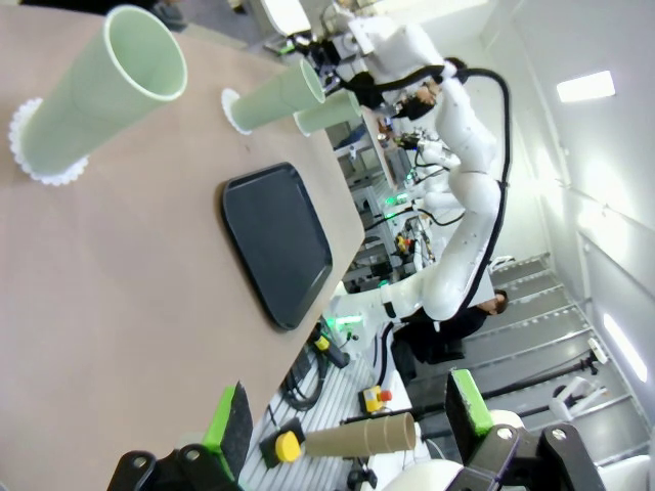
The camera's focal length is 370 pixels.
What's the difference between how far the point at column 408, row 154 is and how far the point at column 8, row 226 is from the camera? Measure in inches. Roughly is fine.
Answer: 94 inches
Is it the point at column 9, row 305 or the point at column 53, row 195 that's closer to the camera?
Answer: the point at column 9, row 305
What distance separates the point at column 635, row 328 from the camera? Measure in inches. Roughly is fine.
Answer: 108 inches
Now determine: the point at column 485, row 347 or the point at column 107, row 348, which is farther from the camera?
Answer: the point at column 485, row 347
